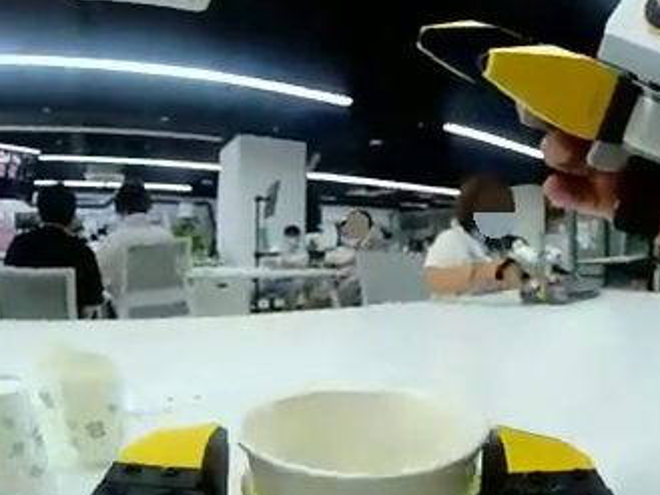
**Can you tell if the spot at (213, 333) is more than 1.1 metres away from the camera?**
no

